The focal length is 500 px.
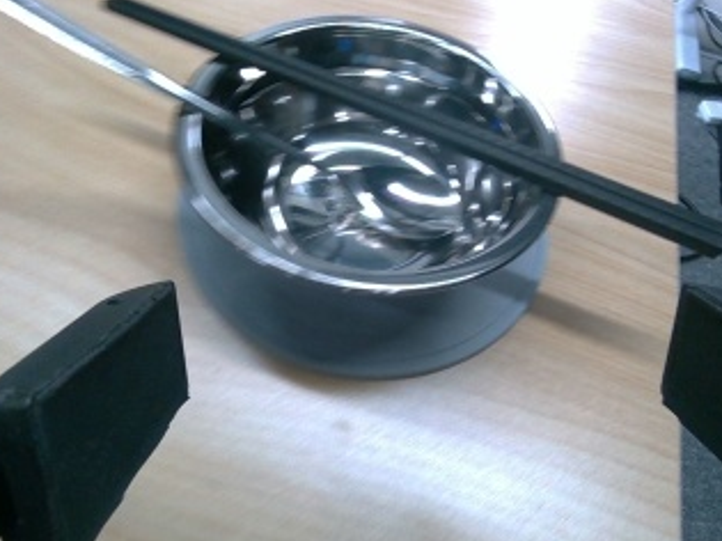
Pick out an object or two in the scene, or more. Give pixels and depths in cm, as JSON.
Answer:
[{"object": "black stick", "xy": [432, 127], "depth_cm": 17.1}]

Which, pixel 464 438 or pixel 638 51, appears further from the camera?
pixel 638 51

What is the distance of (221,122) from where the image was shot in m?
0.177

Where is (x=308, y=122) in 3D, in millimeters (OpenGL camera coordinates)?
(-23, 65, -220)

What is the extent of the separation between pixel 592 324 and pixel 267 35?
175 mm

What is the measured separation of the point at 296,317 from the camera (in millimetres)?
186

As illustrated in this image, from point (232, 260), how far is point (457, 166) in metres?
0.103

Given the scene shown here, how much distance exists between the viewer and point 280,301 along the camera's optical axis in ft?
0.618

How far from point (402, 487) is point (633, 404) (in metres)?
0.093

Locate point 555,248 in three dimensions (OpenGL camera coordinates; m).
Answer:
(0.087, 0.010, -0.219)

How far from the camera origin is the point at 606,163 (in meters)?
0.252

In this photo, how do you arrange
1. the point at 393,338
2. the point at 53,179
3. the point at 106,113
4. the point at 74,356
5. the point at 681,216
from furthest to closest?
1. the point at 106,113
2. the point at 53,179
3. the point at 393,338
4. the point at 681,216
5. the point at 74,356

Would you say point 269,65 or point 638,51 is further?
point 638,51

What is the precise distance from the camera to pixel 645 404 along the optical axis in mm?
183

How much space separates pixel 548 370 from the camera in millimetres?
187

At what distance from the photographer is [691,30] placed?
1512 millimetres

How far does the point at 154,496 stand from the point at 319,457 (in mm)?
51

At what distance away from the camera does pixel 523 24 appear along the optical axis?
0.316 metres
